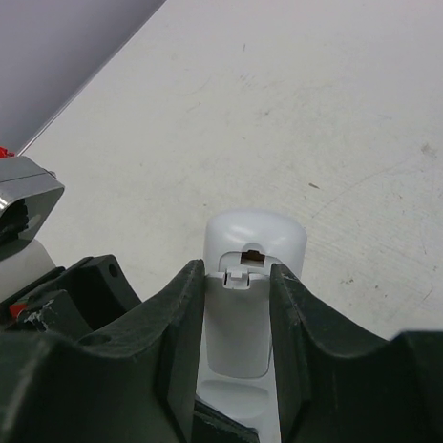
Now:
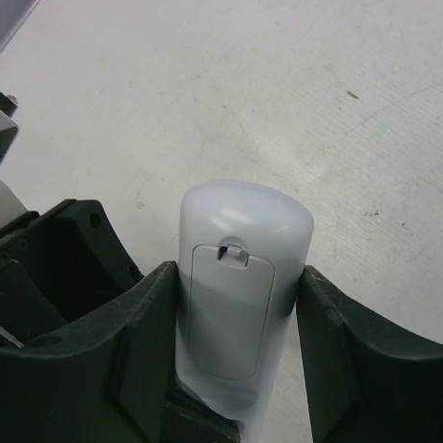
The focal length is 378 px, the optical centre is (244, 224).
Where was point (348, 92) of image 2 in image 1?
[309, 183]
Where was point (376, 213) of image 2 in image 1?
[351, 280]
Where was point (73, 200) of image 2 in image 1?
[91, 257]
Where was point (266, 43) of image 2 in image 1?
[236, 153]
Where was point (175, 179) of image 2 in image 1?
[163, 271]
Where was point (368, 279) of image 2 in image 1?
hidden
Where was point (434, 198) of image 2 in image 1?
[398, 261]
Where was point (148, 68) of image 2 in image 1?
[135, 180]
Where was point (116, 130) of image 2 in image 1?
[106, 233]
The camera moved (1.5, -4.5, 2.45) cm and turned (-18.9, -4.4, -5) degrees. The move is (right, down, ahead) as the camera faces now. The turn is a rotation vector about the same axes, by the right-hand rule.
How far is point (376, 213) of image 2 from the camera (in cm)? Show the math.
In image 1: (351, 280)
Lens distortion: small
With the camera's turn undone = (351, 280) rotated by (18.9, 4.4, 5) degrees = (384, 165)
Disparity in y = 165 - 213 = -48 px
Pixels from centre = 165 - 224 = -59 px
Depth = (focal length × move down - pixels from centre × move ahead) / disparity = (378 × (-4.5) - (-59) × 2.45) / (-48) = (-1701 - (-144.55)) / (-48) = -1556.45 / (-48) = 32.4 cm
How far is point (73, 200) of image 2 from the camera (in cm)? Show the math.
In image 1: (91, 257)
Lens distortion: small
With the camera's turn undone = (91, 257) rotated by (18.9, 4.4, 5) degrees = (123, 119)
Disparity in y = 119 - 200 = -81 px
Pixels from centre = 119 - 224 = -105 px
Depth = (focal length × move down - pixels from centre × move ahead) / disparity = (378 × (-4.5) - (-105) × 2.45) / (-81) = (-1701 - (-257.25)) / (-81) = -1443.75 / (-81) = 17.8 cm
